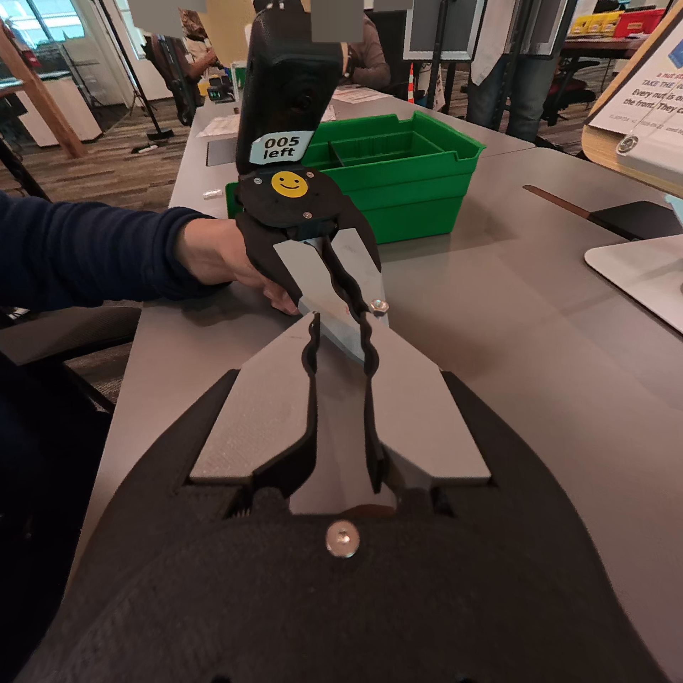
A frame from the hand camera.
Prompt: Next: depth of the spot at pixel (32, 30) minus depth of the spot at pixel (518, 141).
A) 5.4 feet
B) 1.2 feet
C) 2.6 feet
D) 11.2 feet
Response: D)

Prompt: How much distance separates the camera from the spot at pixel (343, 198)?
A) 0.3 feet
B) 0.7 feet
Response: B)

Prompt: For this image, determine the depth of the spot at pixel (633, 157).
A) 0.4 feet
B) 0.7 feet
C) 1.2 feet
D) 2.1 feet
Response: B)

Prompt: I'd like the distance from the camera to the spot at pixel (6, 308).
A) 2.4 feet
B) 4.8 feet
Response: B)

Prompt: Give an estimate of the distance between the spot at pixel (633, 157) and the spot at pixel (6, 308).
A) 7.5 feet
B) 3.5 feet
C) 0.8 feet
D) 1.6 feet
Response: A)

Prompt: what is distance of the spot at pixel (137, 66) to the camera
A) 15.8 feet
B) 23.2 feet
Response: A)

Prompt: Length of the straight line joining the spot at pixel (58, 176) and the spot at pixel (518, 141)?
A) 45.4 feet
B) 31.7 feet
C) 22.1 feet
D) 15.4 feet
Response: D)

